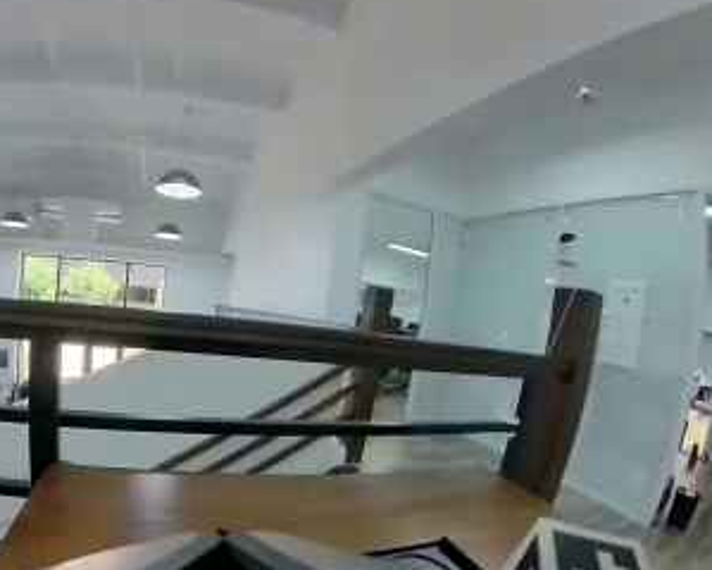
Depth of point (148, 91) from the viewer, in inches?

Its depth is about 152.9in.

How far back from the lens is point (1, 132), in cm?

I'd say 359.5cm.

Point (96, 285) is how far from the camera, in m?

4.819m from the camera.

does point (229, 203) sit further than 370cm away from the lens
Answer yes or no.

Yes.

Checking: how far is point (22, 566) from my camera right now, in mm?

It's roughly 202mm from the lens.

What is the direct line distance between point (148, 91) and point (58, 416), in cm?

Straight line: 474.7cm.

